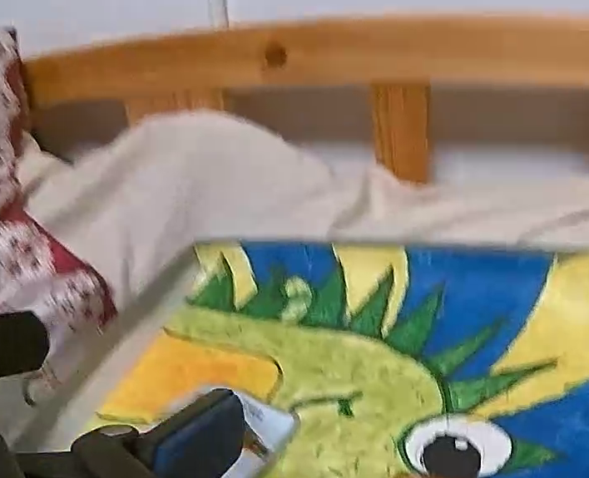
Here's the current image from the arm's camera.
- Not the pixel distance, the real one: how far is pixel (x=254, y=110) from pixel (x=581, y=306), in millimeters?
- 340 millimetres
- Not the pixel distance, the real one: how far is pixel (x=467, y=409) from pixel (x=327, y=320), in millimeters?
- 127 millimetres
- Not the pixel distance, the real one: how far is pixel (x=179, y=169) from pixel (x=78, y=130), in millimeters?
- 207 millimetres
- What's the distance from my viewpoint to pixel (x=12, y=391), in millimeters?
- 396 millimetres
